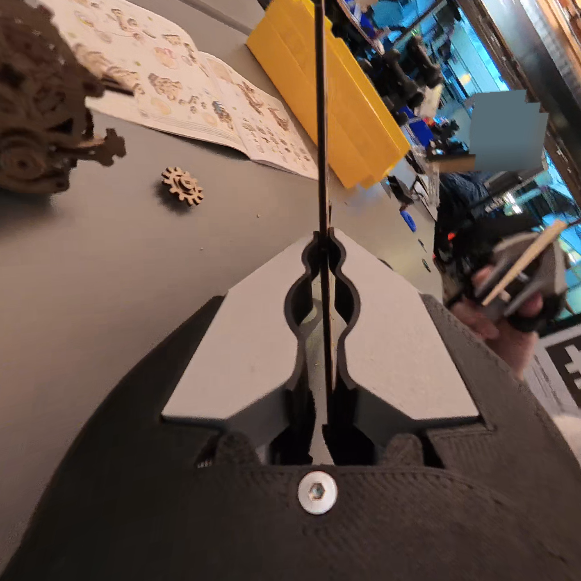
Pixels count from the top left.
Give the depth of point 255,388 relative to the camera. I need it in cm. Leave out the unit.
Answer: 7.3
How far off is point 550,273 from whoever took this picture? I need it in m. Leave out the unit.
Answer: 0.252
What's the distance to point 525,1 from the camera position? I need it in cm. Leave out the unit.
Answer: 395.4
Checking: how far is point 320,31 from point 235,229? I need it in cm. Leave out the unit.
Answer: 16.8
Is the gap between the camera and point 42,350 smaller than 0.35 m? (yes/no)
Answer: Yes
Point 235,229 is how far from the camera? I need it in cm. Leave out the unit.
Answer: 26.0
